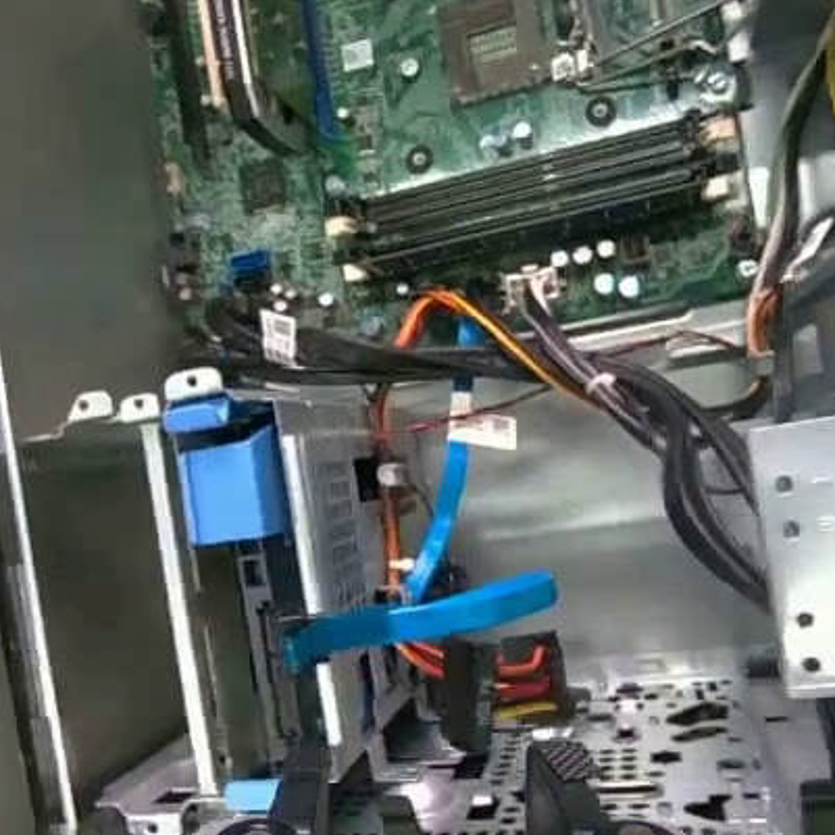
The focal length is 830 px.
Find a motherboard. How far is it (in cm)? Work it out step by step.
Location: (394, 125)
Edges: (163, 144), (740, 144)
Size in pixels = 740 - 163 = 577 px
Actual size ~ 24.9 cm
Depth = focal length * actual size / size in pixels = 830 * 24.9 / 577 = 35.8 cm
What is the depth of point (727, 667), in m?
0.336
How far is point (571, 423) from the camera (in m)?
0.358
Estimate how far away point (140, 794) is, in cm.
24.6
